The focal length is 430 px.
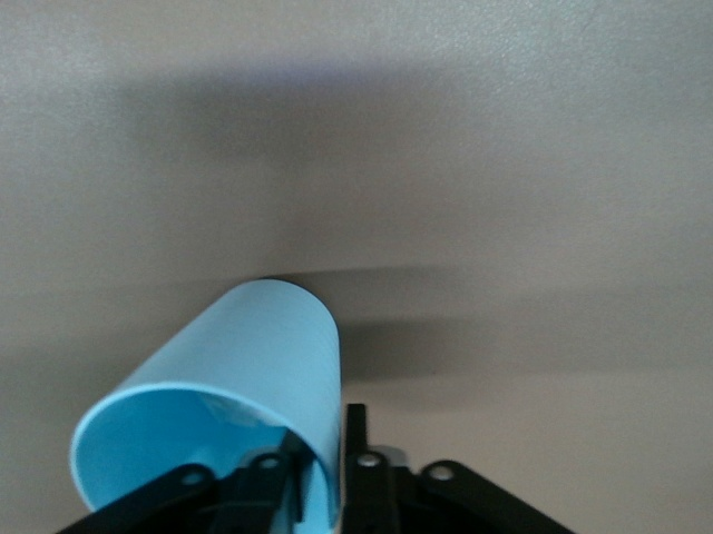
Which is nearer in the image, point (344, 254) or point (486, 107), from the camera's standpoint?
point (486, 107)

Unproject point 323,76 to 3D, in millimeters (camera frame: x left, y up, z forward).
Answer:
(12, 65, 145)

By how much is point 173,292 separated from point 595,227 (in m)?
0.171

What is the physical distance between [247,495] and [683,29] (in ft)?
0.593

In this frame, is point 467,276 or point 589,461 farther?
point 589,461

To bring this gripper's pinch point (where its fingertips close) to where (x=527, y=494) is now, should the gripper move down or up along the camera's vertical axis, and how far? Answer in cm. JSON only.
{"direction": "down", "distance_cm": 5.6}

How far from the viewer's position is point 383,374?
0.194 meters

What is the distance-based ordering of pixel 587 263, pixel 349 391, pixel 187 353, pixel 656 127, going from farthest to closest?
pixel 349 391 > pixel 587 263 > pixel 656 127 > pixel 187 353

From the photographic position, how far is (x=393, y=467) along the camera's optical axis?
123 mm

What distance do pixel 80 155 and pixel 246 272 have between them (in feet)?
0.249

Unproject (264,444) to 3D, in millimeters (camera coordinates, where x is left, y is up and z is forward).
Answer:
(39, -72, 177)

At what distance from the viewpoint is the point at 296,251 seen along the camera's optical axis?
0.172m

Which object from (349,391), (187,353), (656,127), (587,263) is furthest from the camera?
(349,391)

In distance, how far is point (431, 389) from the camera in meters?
0.196

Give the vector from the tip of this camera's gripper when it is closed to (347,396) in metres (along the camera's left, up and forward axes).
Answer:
(-0.005, 0.000, 0.038)

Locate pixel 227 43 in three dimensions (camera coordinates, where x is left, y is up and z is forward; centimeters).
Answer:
(4.4, 7.5, 14.3)

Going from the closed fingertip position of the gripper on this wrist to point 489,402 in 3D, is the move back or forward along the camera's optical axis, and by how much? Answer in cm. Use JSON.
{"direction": "forward", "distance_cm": 3.2}

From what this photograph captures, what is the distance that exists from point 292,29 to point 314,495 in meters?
0.152

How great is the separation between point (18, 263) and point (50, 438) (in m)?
0.105

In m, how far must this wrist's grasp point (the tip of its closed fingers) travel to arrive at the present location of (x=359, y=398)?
0.039

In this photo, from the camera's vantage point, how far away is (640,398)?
0.189m

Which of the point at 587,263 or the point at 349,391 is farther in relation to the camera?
the point at 349,391

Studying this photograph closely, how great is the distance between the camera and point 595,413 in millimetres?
194

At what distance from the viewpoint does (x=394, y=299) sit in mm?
178

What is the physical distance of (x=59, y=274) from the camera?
185 millimetres

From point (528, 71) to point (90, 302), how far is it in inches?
7.79

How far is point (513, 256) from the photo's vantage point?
16.6 cm
